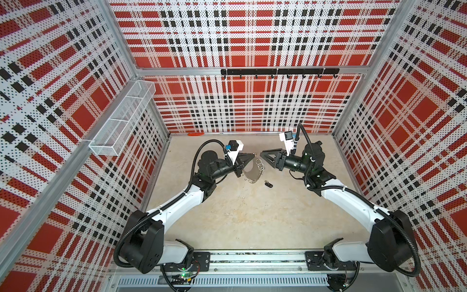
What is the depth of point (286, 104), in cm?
112.4
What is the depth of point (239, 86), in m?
1.022
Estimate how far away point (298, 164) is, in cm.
65.8
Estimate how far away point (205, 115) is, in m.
1.192
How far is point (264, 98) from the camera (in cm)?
109.3
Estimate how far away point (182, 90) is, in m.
1.035
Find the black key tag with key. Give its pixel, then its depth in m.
(267, 183), 0.990 m
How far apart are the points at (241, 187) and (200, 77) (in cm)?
64.4
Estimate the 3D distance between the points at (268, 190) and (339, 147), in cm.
62.8
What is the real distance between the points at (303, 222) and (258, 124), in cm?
69.5
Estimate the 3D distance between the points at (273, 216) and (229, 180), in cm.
30.7
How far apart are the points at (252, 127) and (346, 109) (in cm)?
60.6
